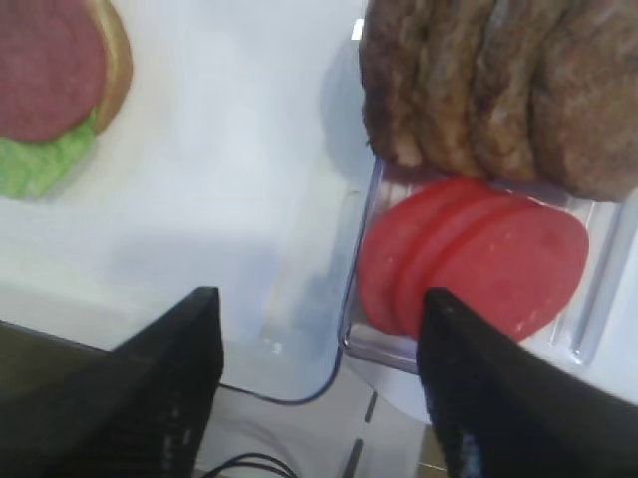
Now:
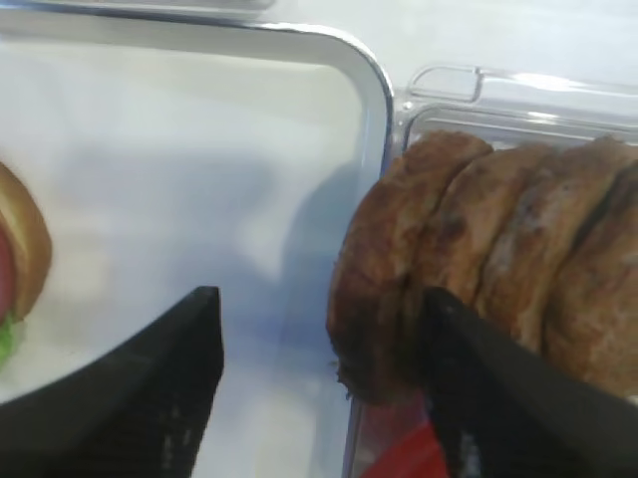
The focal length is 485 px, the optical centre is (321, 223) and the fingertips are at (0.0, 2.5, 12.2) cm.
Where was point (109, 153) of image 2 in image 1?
out of view
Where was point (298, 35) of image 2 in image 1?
out of view
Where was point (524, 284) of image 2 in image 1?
[515, 31]
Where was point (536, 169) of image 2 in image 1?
out of view
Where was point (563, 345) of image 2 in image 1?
[545, 101]
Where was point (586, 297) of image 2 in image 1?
[563, 54]
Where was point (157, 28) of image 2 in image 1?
out of view
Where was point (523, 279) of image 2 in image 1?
[515, 27]
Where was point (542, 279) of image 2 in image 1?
[530, 33]
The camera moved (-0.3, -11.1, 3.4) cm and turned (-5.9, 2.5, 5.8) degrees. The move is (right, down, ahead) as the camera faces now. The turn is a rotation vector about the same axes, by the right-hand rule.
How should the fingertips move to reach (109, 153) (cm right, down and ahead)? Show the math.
In image 1: out of view, so can't triangulate
Depth by eye: about 21.4 cm
Right of the camera = (x - centre x) * depth / focal length = (109 - 321) * 21.4 / 485 = -9.4 cm
Down from the camera = (y - centre y) * depth / focal length = (153 - 223) * 21.4 / 485 = -3.1 cm
From the fingertips = (right, down, depth) - fingertips = (-9.4, -3.1, 21.4) - (0.0, 2.5, 12.2) = (-9.4, -5.6, 9.2) cm
Between the fingers? no
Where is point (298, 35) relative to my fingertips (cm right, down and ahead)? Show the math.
In image 1: out of view, so can't triangulate
Depth by eye: about 17.3 cm
Right of the camera = (x - centre x) * depth / focal length = (298 - 321) * 17.3 / 485 = -0.8 cm
Down from the camera = (y - centre y) * depth / focal length = (35 - 223) * 17.3 / 485 = -6.7 cm
From the fingertips = (right, down, depth) - fingertips = (-0.8, -6.7, 17.3) - (0.0, 2.5, 12.2) = (-0.8, -9.2, 5.1) cm
Between the fingers? no
